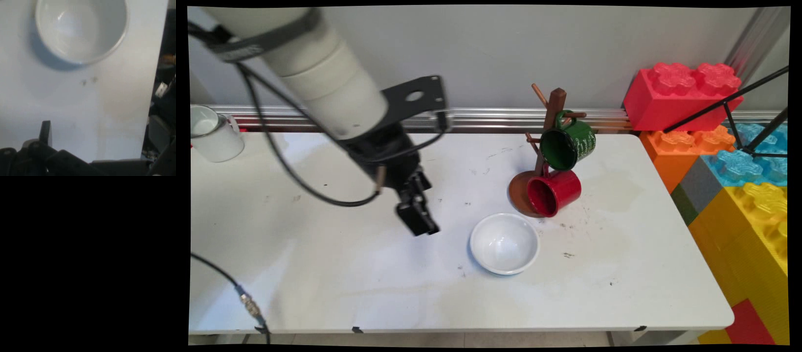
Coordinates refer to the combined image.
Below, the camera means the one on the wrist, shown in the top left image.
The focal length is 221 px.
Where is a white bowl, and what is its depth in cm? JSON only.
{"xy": [80, 29], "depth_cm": 40.6}
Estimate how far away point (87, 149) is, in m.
0.409
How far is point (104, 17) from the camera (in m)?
0.402
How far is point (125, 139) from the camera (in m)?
0.408
